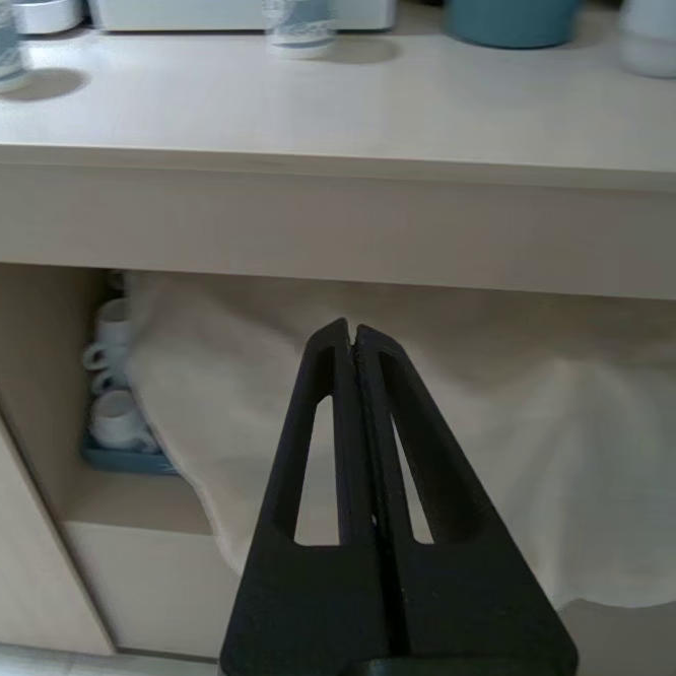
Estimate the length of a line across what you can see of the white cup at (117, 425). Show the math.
True size ≈ 7.9 cm
Edge pixels: (101, 396), (131, 450)
Apparent size = √((131 - 101)² + (450 - 396)²) = 62 px
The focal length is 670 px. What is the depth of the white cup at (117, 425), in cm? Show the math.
Distance from the camera = focal length × true size / apparent size = 670 × 7.9 / 62 = 85.4 cm
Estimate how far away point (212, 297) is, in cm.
79.0
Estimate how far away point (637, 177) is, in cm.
42.0
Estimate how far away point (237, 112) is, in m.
0.49
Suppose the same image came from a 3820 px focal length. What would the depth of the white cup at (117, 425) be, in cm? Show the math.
Distance from the camera = focal length × true size / apparent size = 3820 × 7.9 / 62 = 486.7 cm
